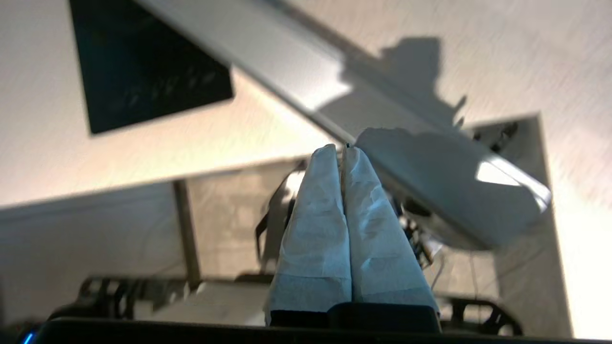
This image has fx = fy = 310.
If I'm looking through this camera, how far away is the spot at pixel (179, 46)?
Depth: 19.0 in.
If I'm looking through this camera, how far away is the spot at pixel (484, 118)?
Depth: 14.3 in.
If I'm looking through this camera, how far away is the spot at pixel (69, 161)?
Depth: 22.9 in.
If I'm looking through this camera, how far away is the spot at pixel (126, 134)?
Depth: 21.0 in.
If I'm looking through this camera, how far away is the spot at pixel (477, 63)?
Depth: 14.3 in.
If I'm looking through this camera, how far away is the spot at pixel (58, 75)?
Depth: 22.8 in.
